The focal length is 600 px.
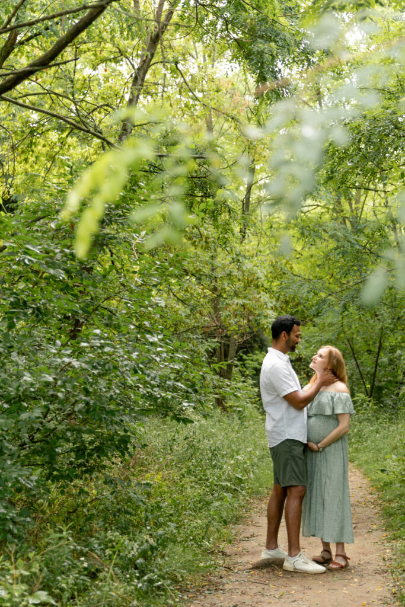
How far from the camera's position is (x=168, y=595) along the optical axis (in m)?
4.16

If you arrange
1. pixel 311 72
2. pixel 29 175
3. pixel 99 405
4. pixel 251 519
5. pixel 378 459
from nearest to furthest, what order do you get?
pixel 99 405 → pixel 311 72 → pixel 251 519 → pixel 29 175 → pixel 378 459

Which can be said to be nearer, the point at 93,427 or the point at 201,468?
the point at 93,427

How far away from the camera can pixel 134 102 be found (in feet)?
26.6

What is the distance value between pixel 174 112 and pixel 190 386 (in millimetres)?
2917

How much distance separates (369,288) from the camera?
6.08 meters

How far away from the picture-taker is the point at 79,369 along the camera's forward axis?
3691 millimetres

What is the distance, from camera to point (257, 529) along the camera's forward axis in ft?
22.2

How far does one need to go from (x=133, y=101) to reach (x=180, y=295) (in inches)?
130

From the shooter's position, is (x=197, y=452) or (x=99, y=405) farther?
(x=197, y=452)

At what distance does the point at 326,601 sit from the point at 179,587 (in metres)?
1.12

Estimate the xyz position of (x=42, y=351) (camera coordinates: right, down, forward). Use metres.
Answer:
(-1.03, 0.31, 3.89)

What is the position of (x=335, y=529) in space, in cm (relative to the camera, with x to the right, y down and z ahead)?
(109, 185, 493)

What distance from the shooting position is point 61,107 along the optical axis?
9.34m

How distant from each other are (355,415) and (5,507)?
1561 centimetres

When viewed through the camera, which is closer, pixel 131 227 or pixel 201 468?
pixel 131 227

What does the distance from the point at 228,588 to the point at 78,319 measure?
2.34 m

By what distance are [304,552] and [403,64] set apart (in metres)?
5.66

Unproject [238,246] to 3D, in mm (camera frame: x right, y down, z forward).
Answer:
(735, -1151, 12234)

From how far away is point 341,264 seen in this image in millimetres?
10039

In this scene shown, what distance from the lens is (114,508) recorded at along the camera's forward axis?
200 inches

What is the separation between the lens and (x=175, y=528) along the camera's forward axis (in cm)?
543

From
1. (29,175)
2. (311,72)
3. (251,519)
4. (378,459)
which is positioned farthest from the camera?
(378,459)
